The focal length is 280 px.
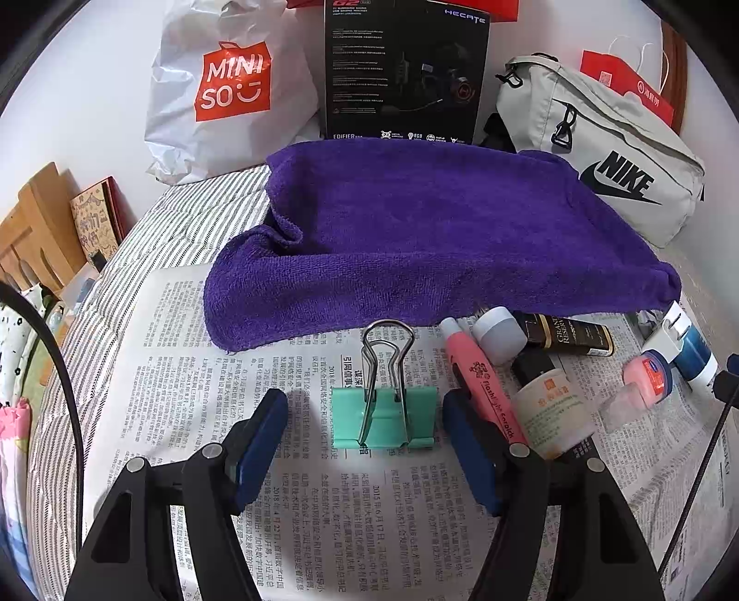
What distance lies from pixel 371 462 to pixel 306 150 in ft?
0.884

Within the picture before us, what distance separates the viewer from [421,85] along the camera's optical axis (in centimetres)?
26.8

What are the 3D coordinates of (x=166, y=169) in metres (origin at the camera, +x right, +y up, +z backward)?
(-0.260, 0.198, -0.264)

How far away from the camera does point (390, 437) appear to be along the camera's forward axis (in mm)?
105

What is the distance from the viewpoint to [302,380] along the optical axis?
0.129 m

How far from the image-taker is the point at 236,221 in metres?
0.220

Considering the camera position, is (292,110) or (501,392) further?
(292,110)

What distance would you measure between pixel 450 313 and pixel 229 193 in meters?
0.258

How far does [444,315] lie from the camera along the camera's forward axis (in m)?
0.145

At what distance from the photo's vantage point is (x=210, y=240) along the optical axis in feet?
0.670

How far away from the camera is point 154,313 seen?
0.489 ft

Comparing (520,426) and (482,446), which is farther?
(520,426)

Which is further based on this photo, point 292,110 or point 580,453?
point 292,110

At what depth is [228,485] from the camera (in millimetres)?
62

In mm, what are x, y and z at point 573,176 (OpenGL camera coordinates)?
(255, 177, -243)

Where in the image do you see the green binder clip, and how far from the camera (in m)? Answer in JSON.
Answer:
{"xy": [384, 423], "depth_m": 0.105}

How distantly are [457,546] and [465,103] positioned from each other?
44.5cm

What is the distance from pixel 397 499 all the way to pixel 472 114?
43.3 centimetres
